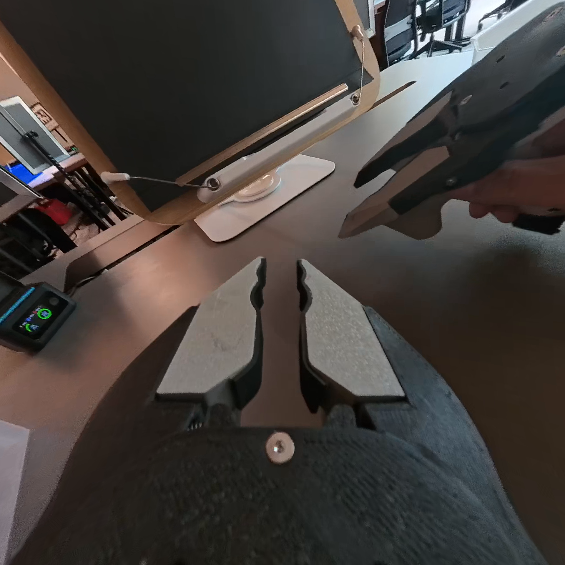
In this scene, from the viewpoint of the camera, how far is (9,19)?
179 millimetres

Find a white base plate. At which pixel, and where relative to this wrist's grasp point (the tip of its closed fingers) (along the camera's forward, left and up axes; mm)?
(270, 198), offset (209, 18, 114)

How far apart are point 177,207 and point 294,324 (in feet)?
0.517

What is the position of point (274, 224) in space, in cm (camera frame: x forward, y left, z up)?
(31.9, 1.1, 7.8)

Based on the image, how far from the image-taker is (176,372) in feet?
0.227

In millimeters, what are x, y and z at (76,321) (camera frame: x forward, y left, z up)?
(311, 270, -51)

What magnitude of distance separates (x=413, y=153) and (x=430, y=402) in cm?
20.4

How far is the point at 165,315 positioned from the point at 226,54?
0.268 metres

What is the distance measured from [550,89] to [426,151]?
5.4cm

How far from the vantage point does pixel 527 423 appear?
12.4 cm

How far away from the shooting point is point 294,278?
243 millimetres

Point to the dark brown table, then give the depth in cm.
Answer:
(397, 305), 18.8 cm

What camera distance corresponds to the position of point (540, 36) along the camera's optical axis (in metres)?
0.116

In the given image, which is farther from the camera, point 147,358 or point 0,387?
point 0,387

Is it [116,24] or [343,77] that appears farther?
[343,77]

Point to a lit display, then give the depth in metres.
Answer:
(36, 315), 0.287 metres

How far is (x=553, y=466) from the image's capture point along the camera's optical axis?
4.39 inches

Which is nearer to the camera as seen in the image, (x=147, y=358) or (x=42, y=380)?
(x=147, y=358)

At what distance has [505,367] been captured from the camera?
5.58 inches

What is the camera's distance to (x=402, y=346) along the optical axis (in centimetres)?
7.8
